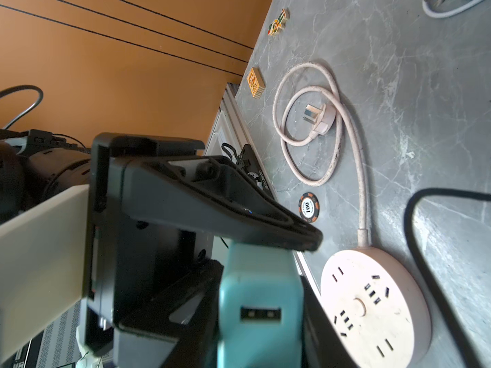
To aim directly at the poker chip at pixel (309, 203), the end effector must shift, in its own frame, down.
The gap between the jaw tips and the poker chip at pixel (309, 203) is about 246 mm.
